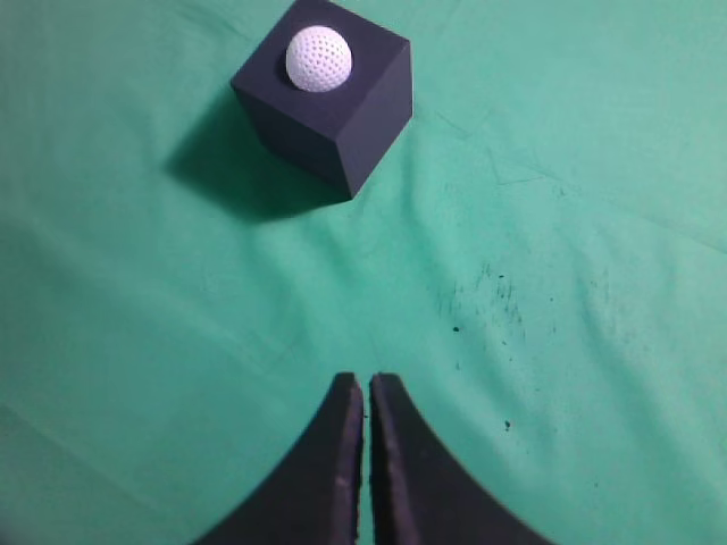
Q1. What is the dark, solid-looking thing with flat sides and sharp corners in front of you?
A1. It is a dark block, or possibly a closed box.

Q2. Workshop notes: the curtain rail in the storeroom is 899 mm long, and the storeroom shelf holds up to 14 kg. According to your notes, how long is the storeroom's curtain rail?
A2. 899 mm

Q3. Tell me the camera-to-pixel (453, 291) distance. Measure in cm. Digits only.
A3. 38

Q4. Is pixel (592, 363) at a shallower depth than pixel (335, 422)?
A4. No

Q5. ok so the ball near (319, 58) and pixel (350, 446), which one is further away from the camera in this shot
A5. ball near (319, 58)

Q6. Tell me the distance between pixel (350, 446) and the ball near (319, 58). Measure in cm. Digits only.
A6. 29

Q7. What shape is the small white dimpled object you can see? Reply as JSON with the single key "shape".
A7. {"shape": "sphere"}

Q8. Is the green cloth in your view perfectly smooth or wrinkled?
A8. Slightly wrinkled

